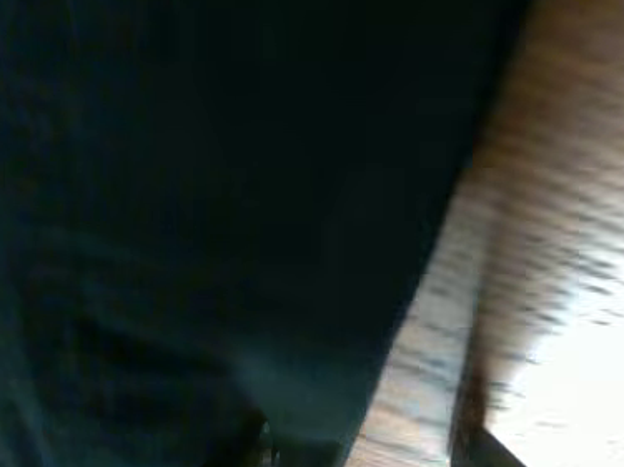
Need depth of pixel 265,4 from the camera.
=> 6.7 centimeters
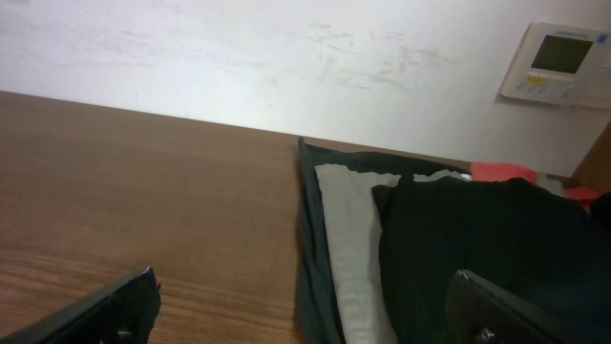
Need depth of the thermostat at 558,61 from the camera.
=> 53.6 centimeters
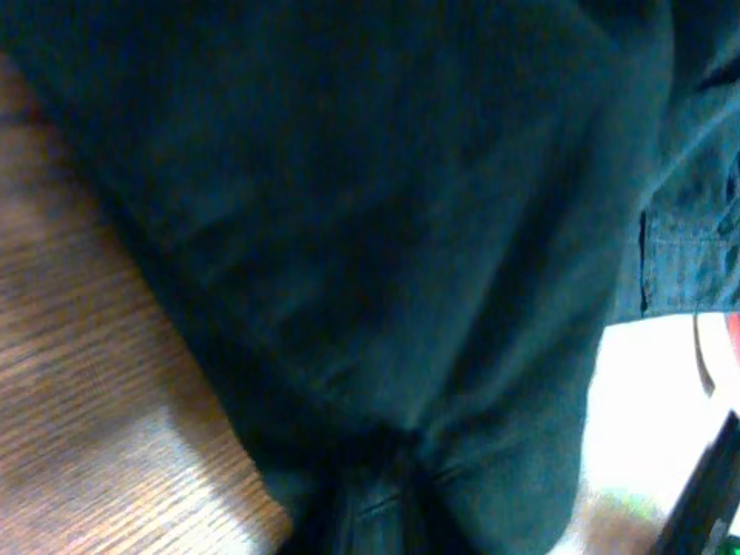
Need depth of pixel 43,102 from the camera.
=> 8.4 centimeters
